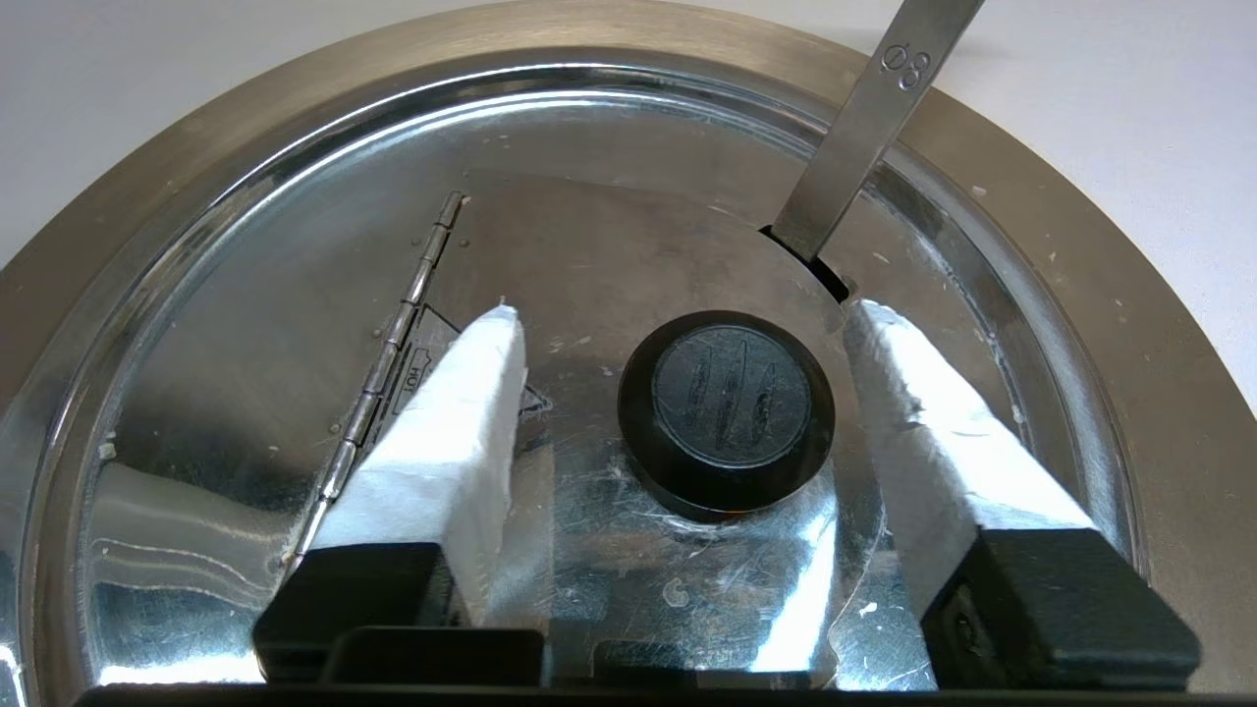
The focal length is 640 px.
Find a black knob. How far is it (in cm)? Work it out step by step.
Location: (727, 399)
Endpoints: (625, 441), (827, 381)
Apparent span = sqrt((827 - 625)**2 + (441 - 381)**2) = 211 px
Real span ~ 4.2 cm
Distance = focal length * real span / apparent span = 640 * 4.2 / 211 = 12.7 cm
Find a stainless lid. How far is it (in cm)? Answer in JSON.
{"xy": [622, 119], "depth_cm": 18.9}
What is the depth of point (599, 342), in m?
0.151
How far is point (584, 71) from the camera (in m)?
0.190
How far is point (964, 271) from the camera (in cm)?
16.1
